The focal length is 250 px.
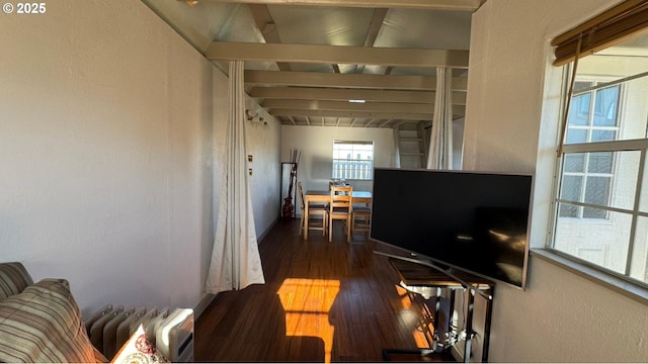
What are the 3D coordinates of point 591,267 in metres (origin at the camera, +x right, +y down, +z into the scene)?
(1.06, 0.34, 1.00)

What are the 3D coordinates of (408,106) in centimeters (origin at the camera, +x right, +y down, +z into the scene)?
(147, -131, 439)

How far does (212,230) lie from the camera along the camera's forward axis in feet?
8.33

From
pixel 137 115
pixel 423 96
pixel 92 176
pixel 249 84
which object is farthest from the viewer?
pixel 423 96

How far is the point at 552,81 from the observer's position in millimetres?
1180

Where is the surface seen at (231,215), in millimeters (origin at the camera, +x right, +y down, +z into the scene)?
(-893, 327, 2439)

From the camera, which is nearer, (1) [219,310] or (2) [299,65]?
(1) [219,310]

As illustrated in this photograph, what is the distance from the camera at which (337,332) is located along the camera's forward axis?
2088 mm

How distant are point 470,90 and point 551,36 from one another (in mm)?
585

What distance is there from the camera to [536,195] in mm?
1226

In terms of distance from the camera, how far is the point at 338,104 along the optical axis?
4348 millimetres

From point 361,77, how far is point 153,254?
266 centimetres

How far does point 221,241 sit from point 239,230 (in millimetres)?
193

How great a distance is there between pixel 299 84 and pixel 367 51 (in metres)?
0.99

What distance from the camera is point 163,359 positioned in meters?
0.95

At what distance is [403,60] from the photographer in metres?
2.24

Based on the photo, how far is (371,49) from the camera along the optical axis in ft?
7.30

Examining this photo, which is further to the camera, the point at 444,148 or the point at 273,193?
the point at 273,193

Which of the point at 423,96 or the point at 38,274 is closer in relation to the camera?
the point at 38,274

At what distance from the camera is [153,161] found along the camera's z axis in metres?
1.61

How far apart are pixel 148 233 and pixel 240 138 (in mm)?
1157

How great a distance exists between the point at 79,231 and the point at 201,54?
5.63 ft

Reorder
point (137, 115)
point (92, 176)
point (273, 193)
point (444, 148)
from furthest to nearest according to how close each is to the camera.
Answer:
point (273, 193) → point (444, 148) → point (137, 115) → point (92, 176)
